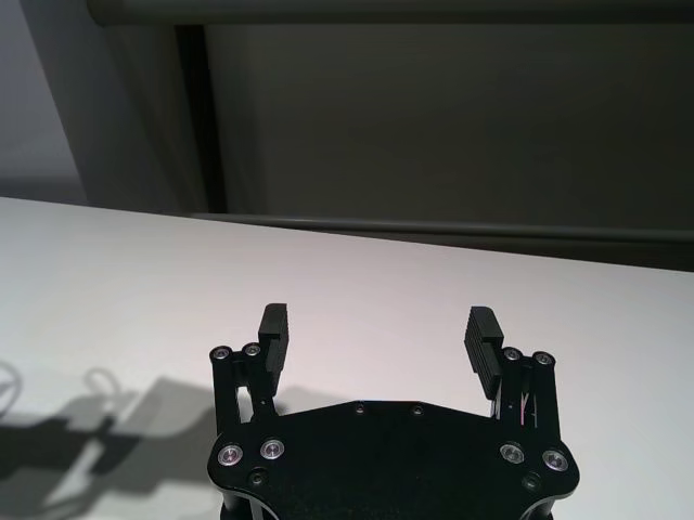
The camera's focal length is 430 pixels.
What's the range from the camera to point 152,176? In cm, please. ~79.9 cm
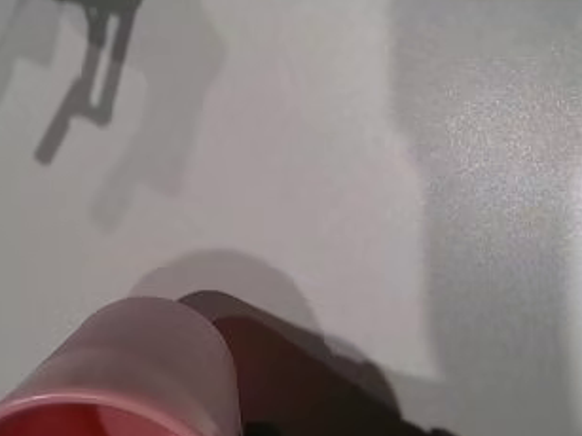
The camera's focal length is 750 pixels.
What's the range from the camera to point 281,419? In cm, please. ~24.0 cm
